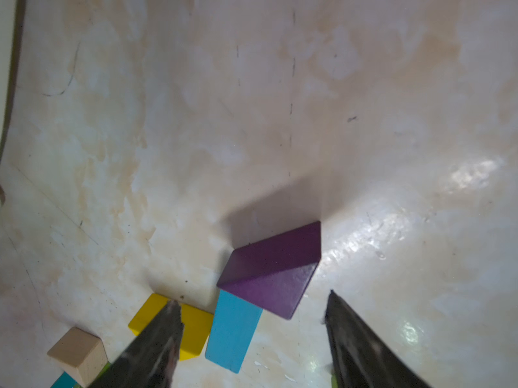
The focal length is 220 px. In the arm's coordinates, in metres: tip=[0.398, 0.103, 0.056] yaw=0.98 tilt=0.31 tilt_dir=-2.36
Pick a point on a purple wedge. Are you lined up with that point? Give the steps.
Purple wedge: pixel (269, 272)
Going straight down, the gripper lands at: (265, 285)
Offset right in the image ≈ 0.001 m
Offset up in the image ≈ 0.007 m
Image right, in the arm's axes = (cos(yaw), sin(yaw)) = (cos(0.98), sin(0.98)) = (0.557, 0.830)
Image up, in the arm's axes = (-sin(yaw), cos(yaw)) = (-0.830, 0.557)
Move = offset right * image right + offset up * image up = 0.001 * (0.557, 0.830) + 0.007 * (-0.830, 0.557) = (-0.005, 0.005) m
New position = tip + move = (0.398, 0.103) + (-0.005, 0.005) = (0.393, 0.108) m
Length of the move = sqrt((-0.005)^2 + 0.005^2) = 0.007 m
Lined up (within 0.02 m)? 0.007 < 0.02, so yes
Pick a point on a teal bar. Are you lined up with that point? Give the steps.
Teal bar: pixel (233, 330)
Going straight down, the gripper lands at: (265, 285)
Offset right in the image ≈ -0.026 m
Offset up in the image ≈ -0.061 m
Image right, in the arm's axes = (cos(yaw), sin(yaw)) = (cos(0.98), sin(0.98)) = (0.557, 0.830)
Image up, in the arm's axes = (-sin(yaw), cos(yaw)) = (-0.830, 0.557)
Move = offset right * image right + offset up * image up = -0.026 * (0.557, 0.830) + (-0.061) * (-0.830, 0.557) = (0.036, -0.056) m
New position = tip + move = (0.398, 0.103) + (0.036, -0.056) = (0.434, 0.047) m
Length of the move = sqrt(0.036^2 + (-0.056)^2) = 0.067 m
Lined up (within 0.02 m)? 0.067 >= 0.02, so no
